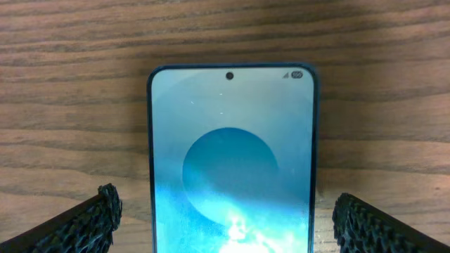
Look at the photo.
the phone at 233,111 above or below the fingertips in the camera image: above
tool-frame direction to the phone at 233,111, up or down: up
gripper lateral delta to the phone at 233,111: right: 0.4 centimetres
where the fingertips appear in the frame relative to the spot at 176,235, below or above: above
